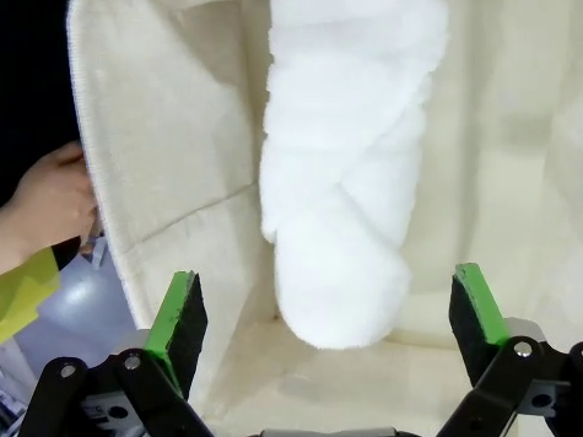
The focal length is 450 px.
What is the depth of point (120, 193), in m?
0.185
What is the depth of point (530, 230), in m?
0.254
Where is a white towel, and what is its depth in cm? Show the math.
Pixel: (340, 161)
Edge pixels: (261, 148), (422, 158)
Apparent size = √((422 − 261)² + (158 − 148)²) = 161 px
True size ≈ 8.0 cm
Depth = focal length × true size / apparent size = 450 × 8.0 / 161 = 22.4 cm
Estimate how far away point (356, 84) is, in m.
0.188
